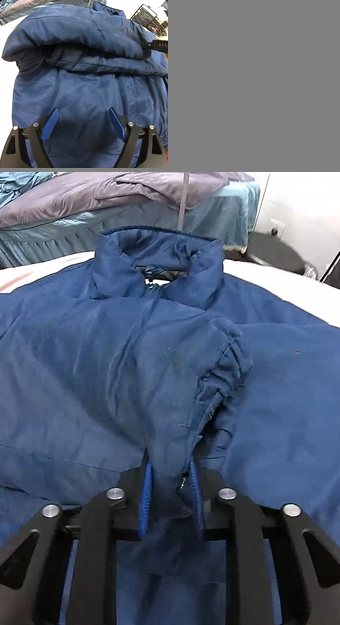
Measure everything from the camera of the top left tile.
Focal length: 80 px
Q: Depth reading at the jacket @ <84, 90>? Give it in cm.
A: 12.6
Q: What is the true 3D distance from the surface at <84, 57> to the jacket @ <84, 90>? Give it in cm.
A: 5.3
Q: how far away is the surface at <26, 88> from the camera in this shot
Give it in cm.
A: 10.9
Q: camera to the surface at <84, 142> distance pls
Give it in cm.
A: 10.1
